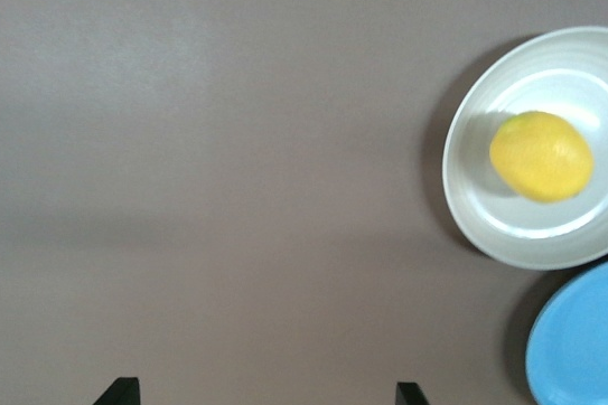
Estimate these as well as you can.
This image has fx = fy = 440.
Q: When listing objects in order starting from the image's left edge, does the lemon come after or before the gripper?
A: after
Q: Which way should the lemon slide to reach the farther side edge of the photo, left or right?
A: left
Q: With x growing to the right, is centre_x minus the plate at x=581, y=74's x greater than zero?
A: no
